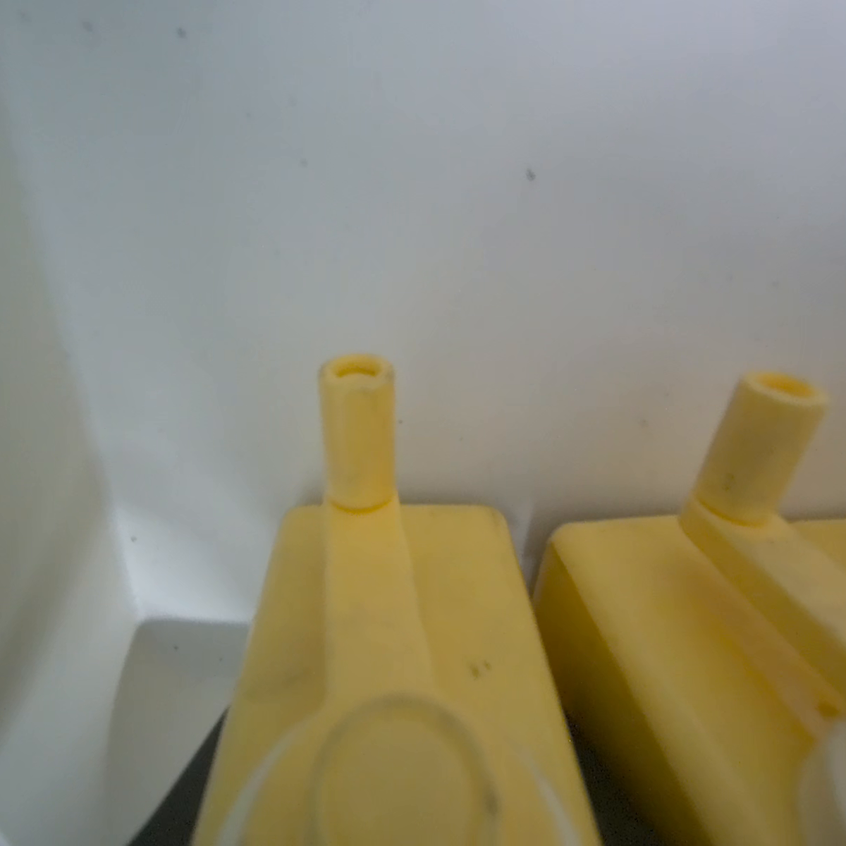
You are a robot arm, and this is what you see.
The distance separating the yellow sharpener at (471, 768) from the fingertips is 5.0 cm.
